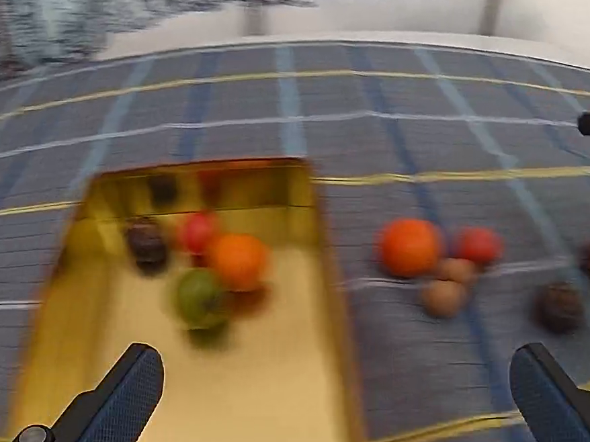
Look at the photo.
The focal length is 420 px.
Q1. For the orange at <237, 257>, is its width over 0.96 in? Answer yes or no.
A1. Yes.

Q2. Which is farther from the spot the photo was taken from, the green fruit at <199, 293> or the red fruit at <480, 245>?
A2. The red fruit.

